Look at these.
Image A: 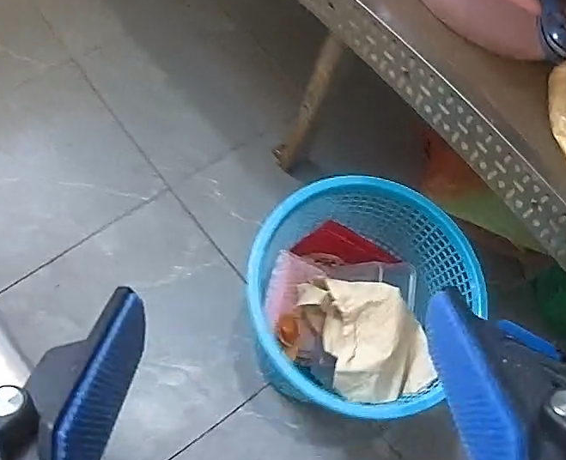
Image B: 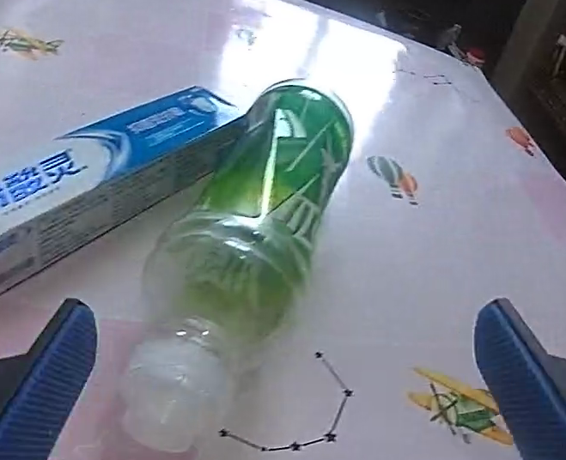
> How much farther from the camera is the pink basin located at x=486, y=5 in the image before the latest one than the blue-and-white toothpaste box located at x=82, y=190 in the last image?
15.6 cm.
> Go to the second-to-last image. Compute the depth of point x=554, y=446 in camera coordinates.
~7.1 cm.
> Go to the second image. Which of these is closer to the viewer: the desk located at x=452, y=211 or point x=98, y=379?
Point x=98, y=379.
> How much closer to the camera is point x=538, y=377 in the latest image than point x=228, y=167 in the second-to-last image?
68.1 cm.
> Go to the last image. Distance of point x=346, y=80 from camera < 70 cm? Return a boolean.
True
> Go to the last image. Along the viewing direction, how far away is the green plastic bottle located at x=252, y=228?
~21.1 cm.
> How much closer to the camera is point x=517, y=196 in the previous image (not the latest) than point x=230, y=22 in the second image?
7.3 cm.
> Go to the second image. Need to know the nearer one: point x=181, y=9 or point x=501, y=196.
Point x=501, y=196.
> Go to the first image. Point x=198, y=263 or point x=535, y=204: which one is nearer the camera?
Point x=535, y=204.
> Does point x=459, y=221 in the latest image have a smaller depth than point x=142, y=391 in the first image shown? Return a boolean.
True
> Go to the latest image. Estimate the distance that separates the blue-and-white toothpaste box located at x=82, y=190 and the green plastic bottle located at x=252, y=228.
~9.0 cm.
